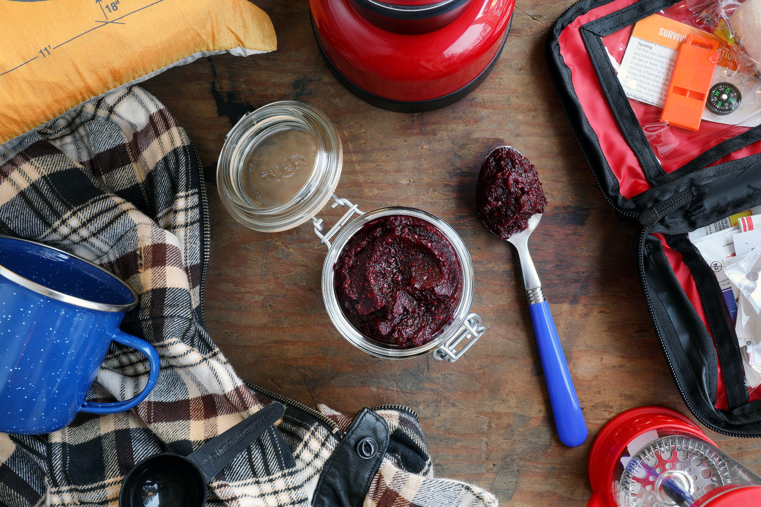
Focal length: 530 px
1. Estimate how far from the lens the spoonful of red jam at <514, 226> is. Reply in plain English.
Along the camera's viewing axis, the spoonful of red jam at <514, 226> is 31.2 centimeters out.
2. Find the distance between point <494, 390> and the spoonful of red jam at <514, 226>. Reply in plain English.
The distance from point <494, 390> to the spoonful of red jam at <514, 226> is 10.4 centimeters.
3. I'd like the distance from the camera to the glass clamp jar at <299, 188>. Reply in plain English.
The camera sees the glass clamp jar at <299, 188> at a depth of 33.0 centimeters.
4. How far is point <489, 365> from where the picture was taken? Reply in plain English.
The range from the camera to point <489, 365> is 33.0 centimeters.
